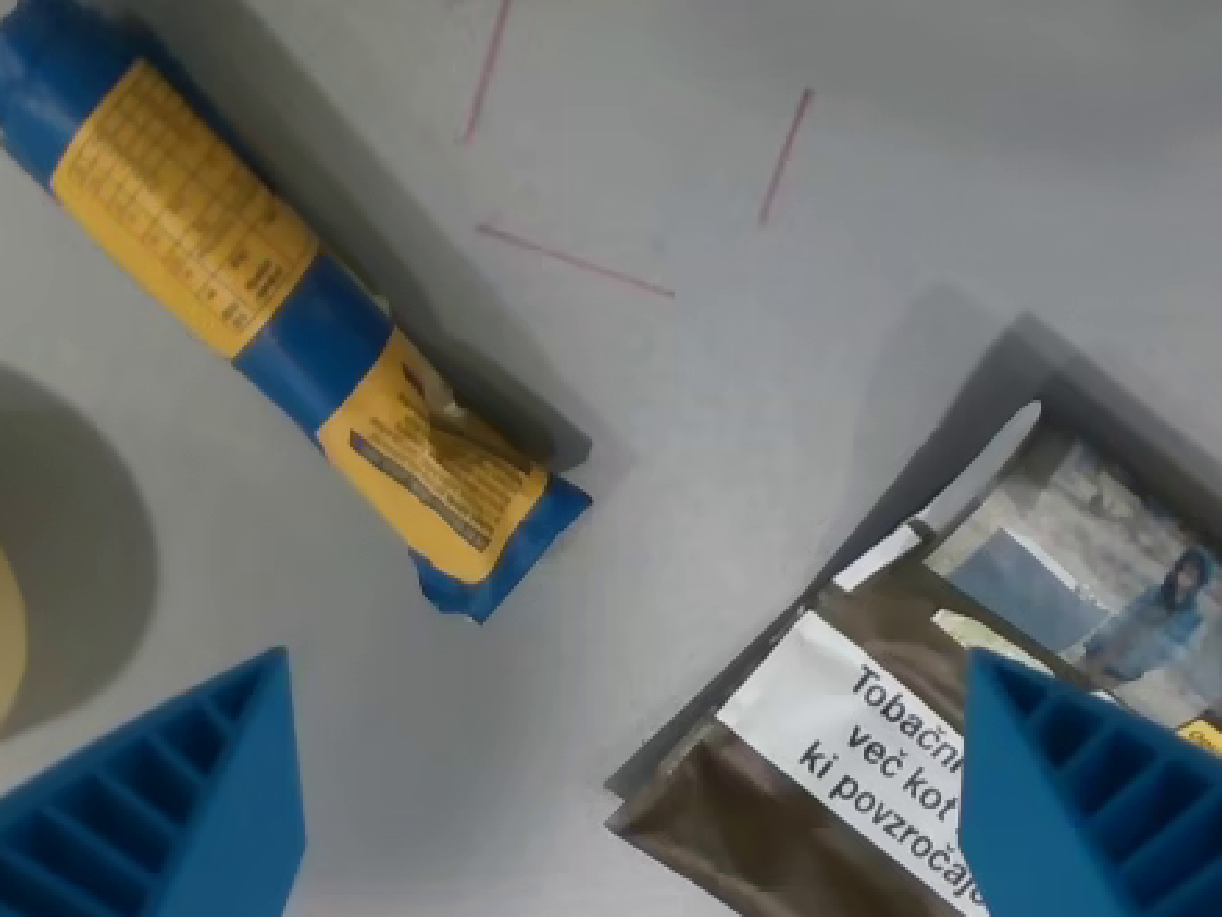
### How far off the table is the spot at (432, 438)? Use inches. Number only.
1.2

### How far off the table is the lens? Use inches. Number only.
14.6

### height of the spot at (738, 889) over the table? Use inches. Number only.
0.6

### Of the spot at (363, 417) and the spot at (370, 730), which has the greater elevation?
spot at (363, 417)

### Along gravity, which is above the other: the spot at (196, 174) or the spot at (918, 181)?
spot at (196, 174)

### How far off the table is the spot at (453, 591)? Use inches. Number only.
1.1

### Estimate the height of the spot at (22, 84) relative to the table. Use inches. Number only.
1.3

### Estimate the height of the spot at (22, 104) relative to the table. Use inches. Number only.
1.3

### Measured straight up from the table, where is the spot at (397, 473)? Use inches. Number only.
1.3

